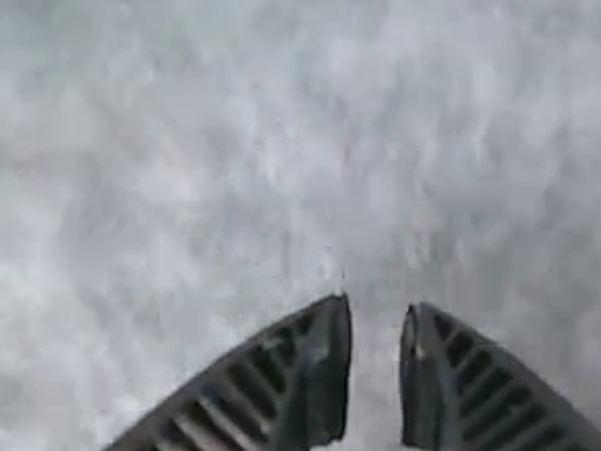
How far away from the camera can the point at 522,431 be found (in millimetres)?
97

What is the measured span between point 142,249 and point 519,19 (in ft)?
0.207

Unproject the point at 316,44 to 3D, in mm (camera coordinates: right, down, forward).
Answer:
(2, -26, 134)

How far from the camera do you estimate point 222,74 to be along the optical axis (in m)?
0.137

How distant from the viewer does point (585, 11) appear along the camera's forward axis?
12.5 cm

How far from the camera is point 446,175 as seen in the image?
5.05 inches

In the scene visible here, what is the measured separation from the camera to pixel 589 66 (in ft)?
0.409

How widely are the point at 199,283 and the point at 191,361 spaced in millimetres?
11

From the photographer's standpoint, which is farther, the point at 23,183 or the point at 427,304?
the point at 23,183

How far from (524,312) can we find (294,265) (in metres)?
0.033

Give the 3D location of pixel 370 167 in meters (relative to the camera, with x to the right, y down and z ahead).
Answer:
(0.010, -0.008, 0.131)

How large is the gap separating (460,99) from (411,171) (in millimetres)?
12

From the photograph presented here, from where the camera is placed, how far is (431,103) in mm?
129

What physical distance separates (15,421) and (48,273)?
0.83 inches

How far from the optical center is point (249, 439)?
0.322 feet

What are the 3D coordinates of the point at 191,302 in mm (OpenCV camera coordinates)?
(-15, 11, 135)

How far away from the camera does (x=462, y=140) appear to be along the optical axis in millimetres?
128

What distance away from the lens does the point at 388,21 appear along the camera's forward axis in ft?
0.432
